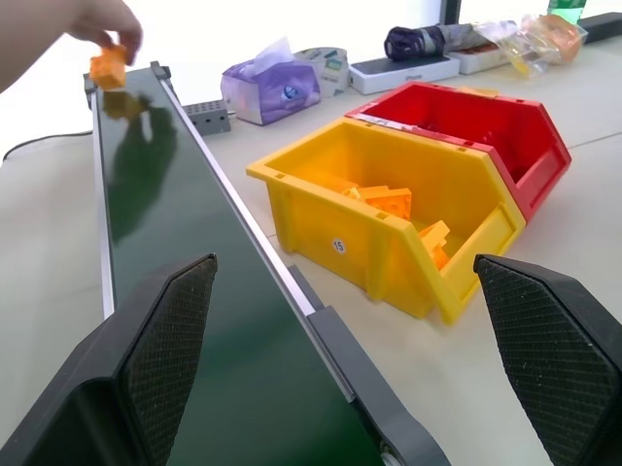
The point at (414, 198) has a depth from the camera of 33.2 cm.
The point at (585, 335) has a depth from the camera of 6.3 cm.
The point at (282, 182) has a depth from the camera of 26.7 cm.
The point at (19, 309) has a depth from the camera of 29.8 cm.
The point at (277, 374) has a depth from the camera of 15.2 cm.
